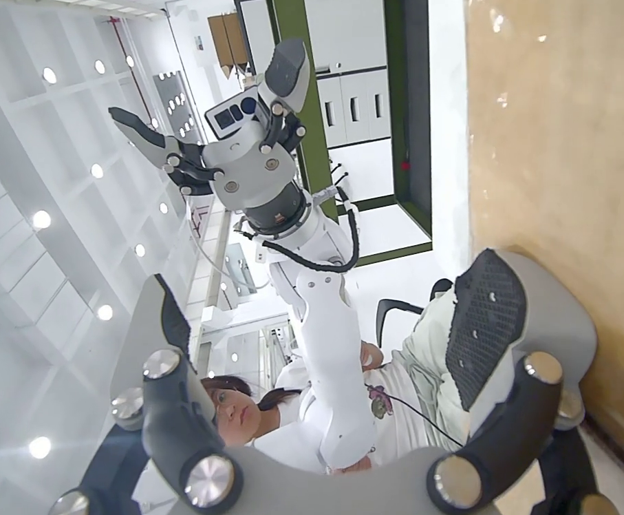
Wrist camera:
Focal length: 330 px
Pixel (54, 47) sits 4.60 m from the camera.
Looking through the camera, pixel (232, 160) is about 0.26 m away.
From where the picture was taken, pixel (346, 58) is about 1.42 m away.
